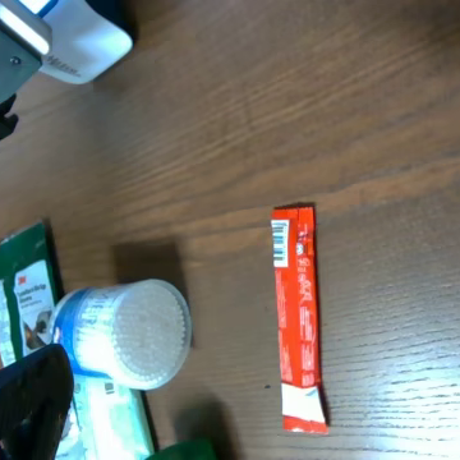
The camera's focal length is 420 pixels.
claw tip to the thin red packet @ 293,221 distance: 20 centimetres
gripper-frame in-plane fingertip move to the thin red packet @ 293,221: right: 1 centimetre and down: 4 centimetres
